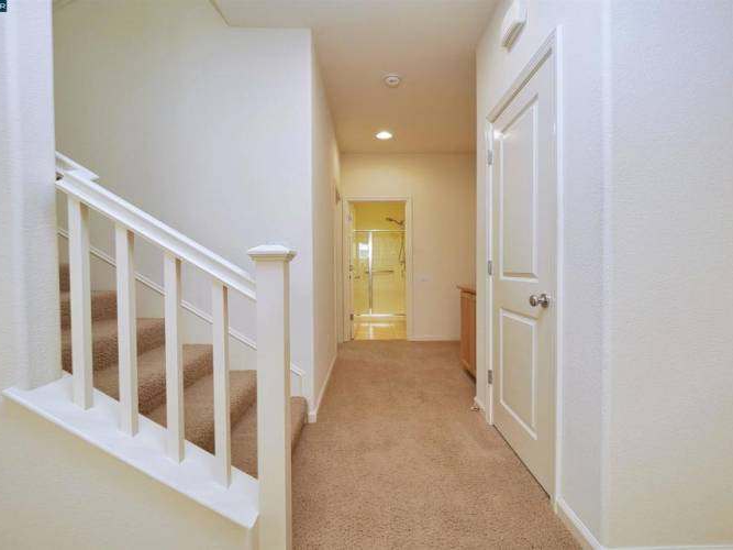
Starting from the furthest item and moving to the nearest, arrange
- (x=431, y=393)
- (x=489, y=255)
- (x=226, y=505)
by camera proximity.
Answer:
(x=431, y=393), (x=489, y=255), (x=226, y=505)

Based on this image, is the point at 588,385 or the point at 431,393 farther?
the point at 431,393

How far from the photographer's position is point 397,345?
488 cm

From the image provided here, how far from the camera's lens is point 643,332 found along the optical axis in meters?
1.21

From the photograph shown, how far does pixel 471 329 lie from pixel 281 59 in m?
2.47

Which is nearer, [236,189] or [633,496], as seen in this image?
[633,496]

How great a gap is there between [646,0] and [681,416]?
1341mm

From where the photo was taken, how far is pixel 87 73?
254 cm

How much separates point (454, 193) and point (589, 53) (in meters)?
4.02

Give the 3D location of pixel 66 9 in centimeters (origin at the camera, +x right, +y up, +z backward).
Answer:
(-186, 165, -254)

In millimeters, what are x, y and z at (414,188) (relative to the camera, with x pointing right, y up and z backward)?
(677, 1178, -5265)

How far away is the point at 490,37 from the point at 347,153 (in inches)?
123

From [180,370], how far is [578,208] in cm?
145

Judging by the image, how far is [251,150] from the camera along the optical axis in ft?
8.27

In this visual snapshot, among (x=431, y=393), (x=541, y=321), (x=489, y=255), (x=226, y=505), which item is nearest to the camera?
(x=226, y=505)

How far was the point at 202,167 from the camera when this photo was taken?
2541 mm

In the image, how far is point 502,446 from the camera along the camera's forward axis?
2.08 meters

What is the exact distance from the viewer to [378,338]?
5.54 m

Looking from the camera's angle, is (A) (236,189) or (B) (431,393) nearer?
(A) (236,189)

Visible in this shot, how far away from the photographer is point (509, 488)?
5.51 feet

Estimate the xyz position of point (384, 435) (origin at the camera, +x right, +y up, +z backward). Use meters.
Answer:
(0.11, -0.94, -2.27)

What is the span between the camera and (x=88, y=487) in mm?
1202

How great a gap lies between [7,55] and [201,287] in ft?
5.01
